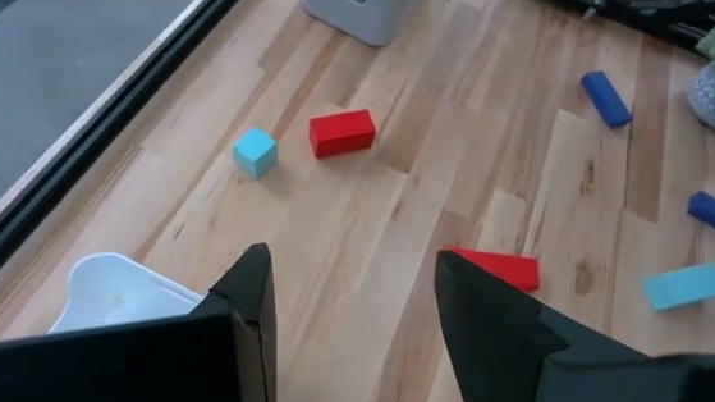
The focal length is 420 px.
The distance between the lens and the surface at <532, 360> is 2.5 in.
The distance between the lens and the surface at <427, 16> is 21.0 in.
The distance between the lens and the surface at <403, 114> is 18.0 in.
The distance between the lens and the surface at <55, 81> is 56.0 in.
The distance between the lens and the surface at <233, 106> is 16.9 in.
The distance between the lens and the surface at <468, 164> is 17.4 in.
